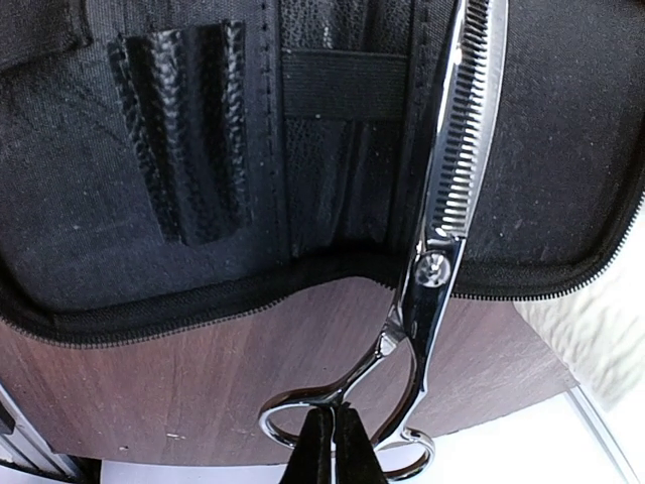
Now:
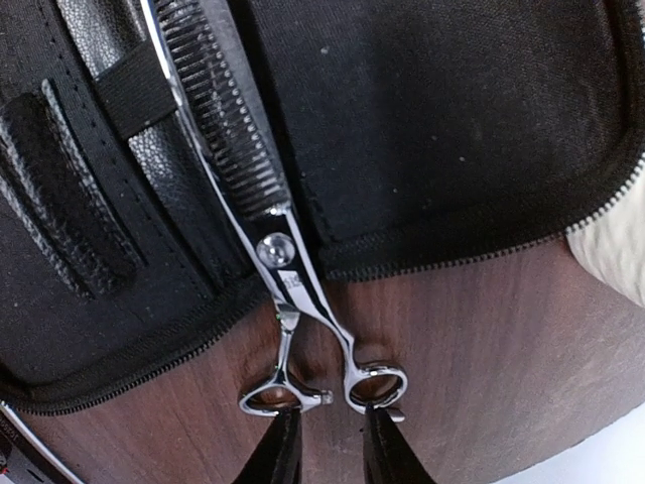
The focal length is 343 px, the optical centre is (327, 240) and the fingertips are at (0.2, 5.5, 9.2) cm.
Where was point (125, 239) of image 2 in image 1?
[242, 201]
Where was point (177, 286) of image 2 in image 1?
[264, 250]
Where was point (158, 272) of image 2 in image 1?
[255, 235]
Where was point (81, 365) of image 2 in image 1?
[128, 300]
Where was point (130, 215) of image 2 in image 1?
[259, 183]
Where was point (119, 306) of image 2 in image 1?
[199, 253]
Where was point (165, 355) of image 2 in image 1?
[229, 307]
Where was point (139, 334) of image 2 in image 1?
[206, 282]
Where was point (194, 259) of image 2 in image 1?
[289, 234]
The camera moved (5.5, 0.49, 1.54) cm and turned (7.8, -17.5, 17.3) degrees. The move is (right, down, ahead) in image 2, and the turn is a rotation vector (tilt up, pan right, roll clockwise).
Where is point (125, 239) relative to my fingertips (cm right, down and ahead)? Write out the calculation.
Match in image 1: (242, 201)
Lens distortion: too large to triangulate
Estimated depth ≈ 7.4 cm
Right of the camera ≈ -5.0 cm
Down from the camera ≈ 0.0 cm
From the fingertips = (right, down, depth) - fingertips = (-5.0, 0.0, 7.4) - (0.2, 5.5, 9.2) = (-5.2, -5.5, -1.8) cm
Between the fingers? no
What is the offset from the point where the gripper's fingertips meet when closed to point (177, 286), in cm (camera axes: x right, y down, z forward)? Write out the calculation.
Match in image 1: (264, 250)
Lens distortion: small
Corrected for the turn = (264, 250) rotated by (-7.8, 17.5, -17.3) degrees = (381, 299)
Disparity in x = 381 - 177 = 204 px
Pixels from centre = 381 - 327 = 54 px
Depth = (focal length · move right - pixels from centre · move ahead) / disparity = (343 · 5.5 - 54 · 1.54) / 204 = (1886.5 - 83.16) / 204 = 1803.34 / 204 = 8.8 cm
Right of the camera ≈ -4.2 cm
Down from the camera ≈ 1.3 cm
From the fingertips = (right, down, depth) - fingertips = (-4.2, 1.3, 8.8) - (0.2, 5.5, 9.2) = (-4.4, -4.2, -0.4) cm
Between the fingers? no
